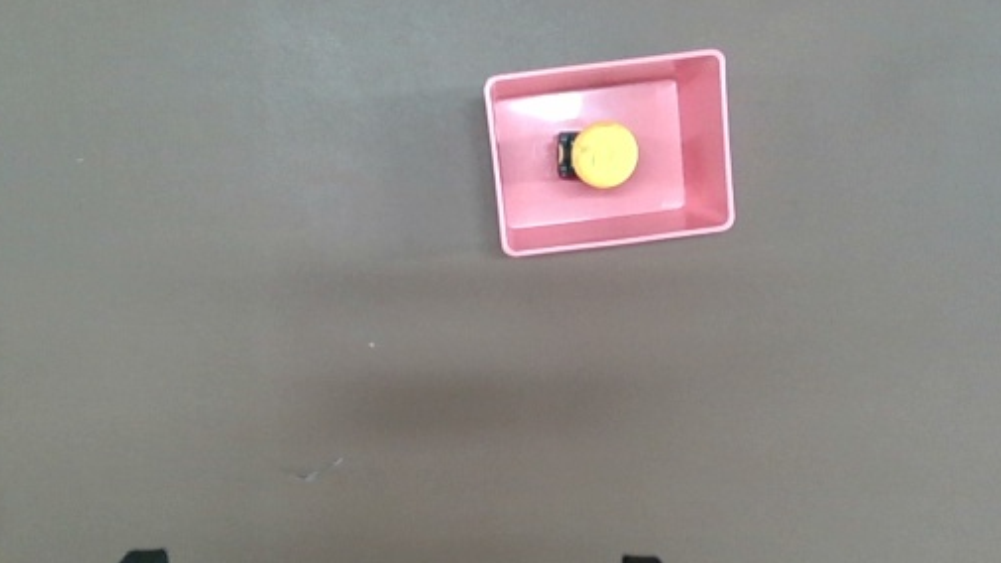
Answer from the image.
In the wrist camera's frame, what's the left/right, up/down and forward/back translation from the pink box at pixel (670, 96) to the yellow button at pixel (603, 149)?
6.0 centimetres left, 5.0 centimetres down, 7.0 centimetres back.

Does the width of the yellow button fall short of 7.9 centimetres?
Yes.

